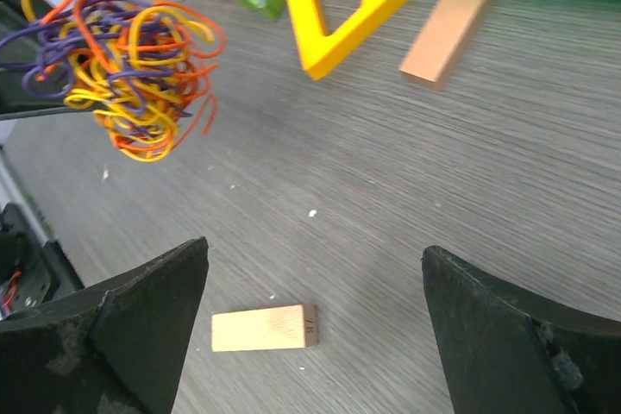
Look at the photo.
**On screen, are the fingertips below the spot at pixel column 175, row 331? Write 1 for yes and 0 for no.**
0

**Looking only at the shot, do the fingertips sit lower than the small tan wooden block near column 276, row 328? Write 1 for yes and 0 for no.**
0

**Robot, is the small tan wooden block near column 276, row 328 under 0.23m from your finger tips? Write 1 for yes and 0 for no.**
1

